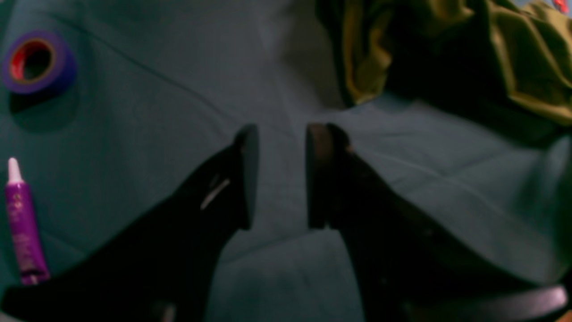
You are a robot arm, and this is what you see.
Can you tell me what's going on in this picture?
A gripper's two dark fingers reach over a dark grey surface with a roll of tape and a slim purple tube on the left and a crumpled brownish patterned cloth at the upper right.
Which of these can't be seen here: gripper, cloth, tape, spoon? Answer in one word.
Spoon
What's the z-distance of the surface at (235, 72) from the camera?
The depth is 21.7 cm.
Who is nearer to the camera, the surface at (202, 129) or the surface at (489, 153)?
The surface at (202, 129), it seems.
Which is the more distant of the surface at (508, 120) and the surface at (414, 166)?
Probably the surface at (508, 120).
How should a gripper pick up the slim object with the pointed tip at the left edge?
Close the jaws gently across the middle of its narrow body, keeping clear of the tip.
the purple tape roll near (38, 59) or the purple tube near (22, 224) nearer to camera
It's the purple tube.
